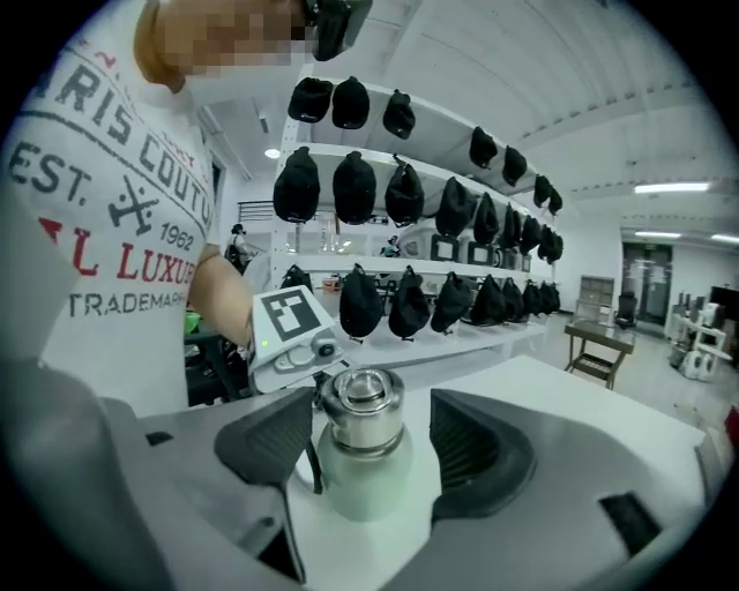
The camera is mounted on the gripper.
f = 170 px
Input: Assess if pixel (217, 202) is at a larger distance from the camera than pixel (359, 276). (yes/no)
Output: Yes
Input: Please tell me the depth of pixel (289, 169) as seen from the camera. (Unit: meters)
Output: Approximately 0.401 meters
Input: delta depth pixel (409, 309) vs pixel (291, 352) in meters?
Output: Approximately 0.446 meters
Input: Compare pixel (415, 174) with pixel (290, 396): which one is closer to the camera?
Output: Pixel (290, 396)
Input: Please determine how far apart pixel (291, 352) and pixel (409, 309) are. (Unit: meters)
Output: Approximately 0.496 meters
